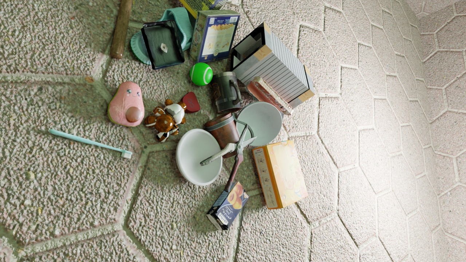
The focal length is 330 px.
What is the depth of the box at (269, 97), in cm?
105.2
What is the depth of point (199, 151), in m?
0.859
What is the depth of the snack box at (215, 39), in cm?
98.0
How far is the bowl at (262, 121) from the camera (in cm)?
104.3
